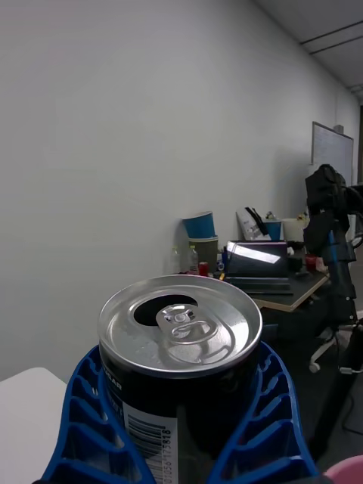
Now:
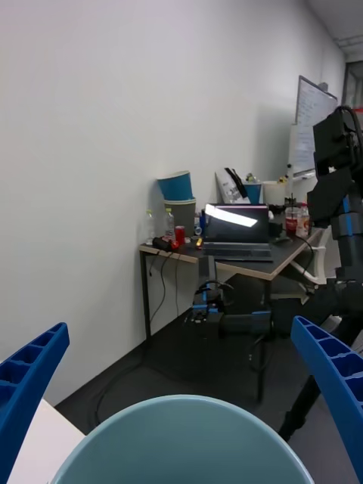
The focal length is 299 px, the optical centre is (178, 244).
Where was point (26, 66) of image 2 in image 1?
[75, 129]
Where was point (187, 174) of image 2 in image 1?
[210, 214]
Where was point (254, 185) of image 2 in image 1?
[274, 223]
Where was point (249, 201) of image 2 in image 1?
[269, 238]
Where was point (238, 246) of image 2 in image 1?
[259, 281]
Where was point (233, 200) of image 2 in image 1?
[253, 237]
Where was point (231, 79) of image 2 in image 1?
[249, 128]
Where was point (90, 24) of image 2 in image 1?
[126, 93]
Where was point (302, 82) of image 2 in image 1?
[316, 127]
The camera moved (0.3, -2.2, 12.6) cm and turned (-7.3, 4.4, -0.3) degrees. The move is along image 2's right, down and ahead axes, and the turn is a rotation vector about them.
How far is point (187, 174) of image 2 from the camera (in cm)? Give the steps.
Match in image 1: (210, 214)
Lens distortion: small
With the camera's turn undone = (210, 214) rotated by (7.3, -4.4, 0.3) degrees = (188, 175)
Parallax in x = 188 − 187 = 1 px, too small to triangulate
Depth ≈ 172.8 cm
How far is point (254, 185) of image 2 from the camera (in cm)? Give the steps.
Match in image 1: (274, 223)
Lens distortion: small
With the camera's turn undone = (274, 223) rotated by (7.3, -4.4, 0.3) degrees = (251, 185)
Parallax in x = 251 − 254 = -3 px, too small to triangulate
Depth ≈ 249.0 cm
